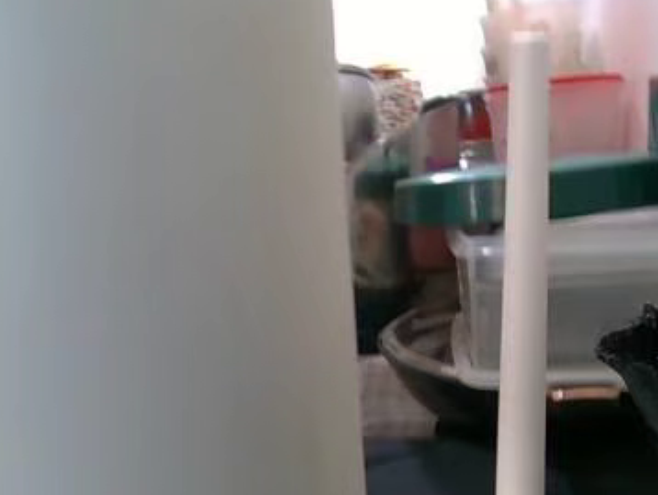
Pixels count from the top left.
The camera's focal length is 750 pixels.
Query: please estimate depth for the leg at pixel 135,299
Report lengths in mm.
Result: 62 mm
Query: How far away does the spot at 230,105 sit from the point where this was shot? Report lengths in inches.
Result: 2.6 in
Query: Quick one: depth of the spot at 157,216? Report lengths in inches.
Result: 2.5 in
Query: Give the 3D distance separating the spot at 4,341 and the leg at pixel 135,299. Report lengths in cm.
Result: 1.1 cm
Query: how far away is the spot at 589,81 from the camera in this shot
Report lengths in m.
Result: 0.813 m
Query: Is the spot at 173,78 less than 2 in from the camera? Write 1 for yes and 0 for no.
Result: 0
